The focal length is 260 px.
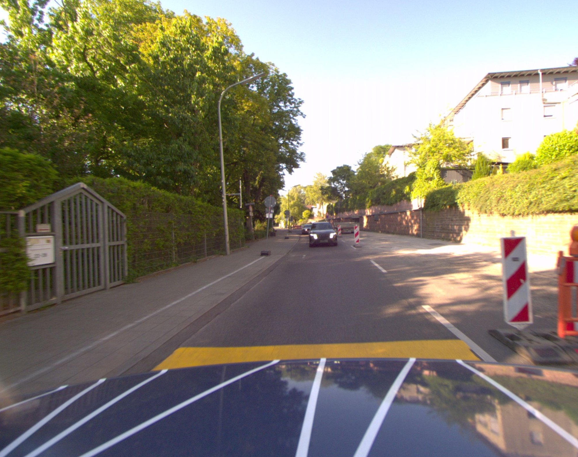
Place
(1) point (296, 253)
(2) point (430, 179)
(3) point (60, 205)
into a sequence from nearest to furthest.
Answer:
(3) point (60, 205)
(1) point (296, 253)
(2) point (430, 179)

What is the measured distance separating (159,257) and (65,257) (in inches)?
127

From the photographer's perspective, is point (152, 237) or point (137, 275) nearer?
point (137, 275)

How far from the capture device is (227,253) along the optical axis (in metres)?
13.4

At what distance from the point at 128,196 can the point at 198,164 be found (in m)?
5.41

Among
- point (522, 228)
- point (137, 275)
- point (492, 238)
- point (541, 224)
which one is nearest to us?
point (137, 275)

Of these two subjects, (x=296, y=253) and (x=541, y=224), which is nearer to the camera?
(x=541, y=224)

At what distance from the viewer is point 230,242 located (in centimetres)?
1550

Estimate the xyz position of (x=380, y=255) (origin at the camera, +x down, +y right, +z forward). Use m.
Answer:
(1.28, 4.46, 12.24)

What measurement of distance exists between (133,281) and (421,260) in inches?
384

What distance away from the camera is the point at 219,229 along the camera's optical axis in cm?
1372

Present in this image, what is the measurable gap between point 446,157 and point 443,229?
6904 millimetres

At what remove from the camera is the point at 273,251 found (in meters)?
16.4

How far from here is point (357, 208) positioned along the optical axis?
44464 mm

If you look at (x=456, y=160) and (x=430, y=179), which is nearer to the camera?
(x=456, y=160)

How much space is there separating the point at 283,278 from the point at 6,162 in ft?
20.6

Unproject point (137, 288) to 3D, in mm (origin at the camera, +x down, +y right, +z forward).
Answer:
(1532, -3792, 7374)

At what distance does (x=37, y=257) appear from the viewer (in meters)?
5.33

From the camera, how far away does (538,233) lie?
28.2 feet

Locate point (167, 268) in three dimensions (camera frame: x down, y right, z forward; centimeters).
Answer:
(133, -391, 940)

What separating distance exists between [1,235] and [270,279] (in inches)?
216

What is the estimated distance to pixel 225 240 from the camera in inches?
526

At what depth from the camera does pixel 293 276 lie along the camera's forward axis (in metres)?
8.60
